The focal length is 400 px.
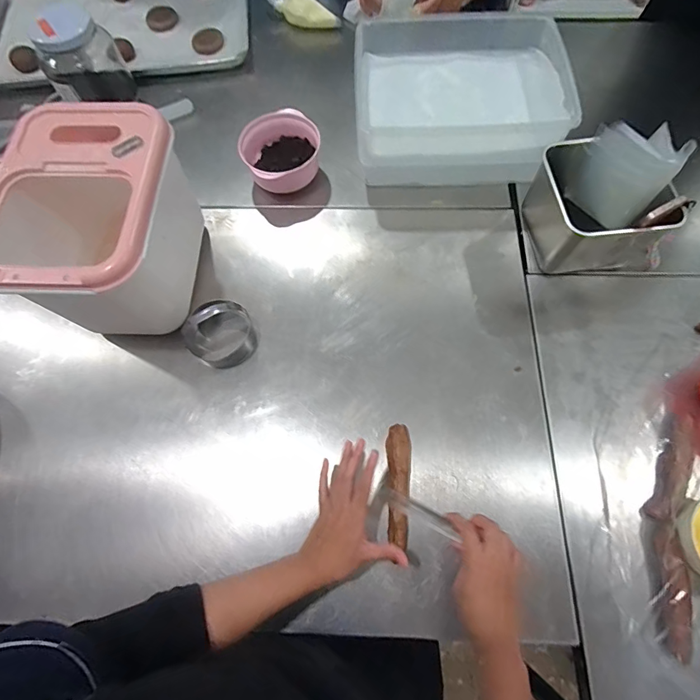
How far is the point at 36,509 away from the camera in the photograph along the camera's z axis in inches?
22.31

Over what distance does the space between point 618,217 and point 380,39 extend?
611 mm

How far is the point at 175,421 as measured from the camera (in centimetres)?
61.0

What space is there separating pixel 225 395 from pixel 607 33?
1115 mm

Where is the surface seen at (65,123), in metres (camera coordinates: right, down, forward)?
(-0.378, -0.301, 0.530)

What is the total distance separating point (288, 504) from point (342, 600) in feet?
0.461

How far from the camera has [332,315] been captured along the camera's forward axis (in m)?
0.668

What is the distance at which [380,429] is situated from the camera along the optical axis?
1.962 ft

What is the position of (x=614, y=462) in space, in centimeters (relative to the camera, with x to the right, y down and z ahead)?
(37.8, 16.0, 57.2)

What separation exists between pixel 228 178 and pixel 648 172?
0.685 m

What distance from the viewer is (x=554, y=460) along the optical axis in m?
0.576

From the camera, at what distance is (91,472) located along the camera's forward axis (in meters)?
0.589

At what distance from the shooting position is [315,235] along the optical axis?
0.729 meters

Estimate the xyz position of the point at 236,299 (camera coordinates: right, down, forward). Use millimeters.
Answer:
(-191, -85, 673)

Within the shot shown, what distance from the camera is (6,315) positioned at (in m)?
0.664

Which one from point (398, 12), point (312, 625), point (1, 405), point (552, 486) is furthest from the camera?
point (398, 12)

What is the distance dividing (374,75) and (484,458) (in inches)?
27.31

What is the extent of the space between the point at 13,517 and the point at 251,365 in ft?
1.269

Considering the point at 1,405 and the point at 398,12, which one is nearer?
the point at 1,405

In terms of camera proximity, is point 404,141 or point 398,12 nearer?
point 404,141

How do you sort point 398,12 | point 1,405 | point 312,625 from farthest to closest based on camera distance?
point 398,12, point 1,405, point 312,625

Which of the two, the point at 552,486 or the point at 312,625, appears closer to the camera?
the point at 312,625

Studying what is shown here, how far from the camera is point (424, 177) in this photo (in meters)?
0.742
